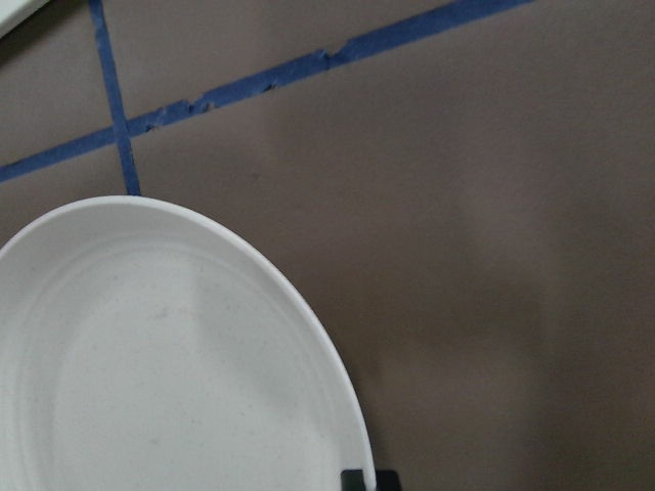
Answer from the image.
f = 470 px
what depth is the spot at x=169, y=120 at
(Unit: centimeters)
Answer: 24.8 cm, roughly.
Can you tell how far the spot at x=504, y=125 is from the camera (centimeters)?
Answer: 18.4 cm.
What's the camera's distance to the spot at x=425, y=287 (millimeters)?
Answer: About 203 mm from the camera.
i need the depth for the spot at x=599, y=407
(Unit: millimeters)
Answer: 181 mm or so.
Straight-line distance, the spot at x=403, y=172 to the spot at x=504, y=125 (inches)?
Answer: Best guess: 1.7 in.
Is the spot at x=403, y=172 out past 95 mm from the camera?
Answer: Yes.
